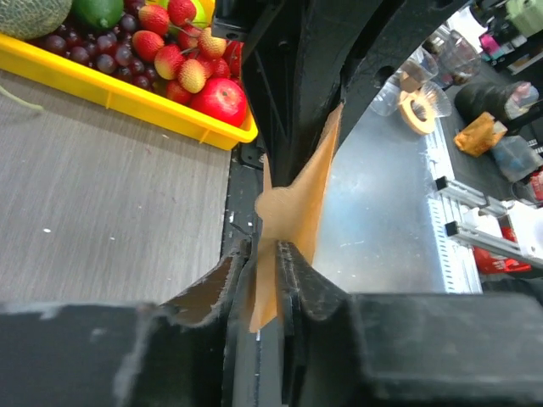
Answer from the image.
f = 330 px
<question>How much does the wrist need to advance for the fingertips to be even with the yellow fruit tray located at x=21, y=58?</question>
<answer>It's 26.5 centimetres.</answer>
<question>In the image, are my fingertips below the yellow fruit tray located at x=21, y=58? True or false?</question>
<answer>True.</answer>
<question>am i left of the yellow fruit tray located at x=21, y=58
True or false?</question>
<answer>false</answer>
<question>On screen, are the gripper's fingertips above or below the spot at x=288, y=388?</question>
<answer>In the frame, the gripper's fingertips are above the spot at x=288, y=388.</answer>
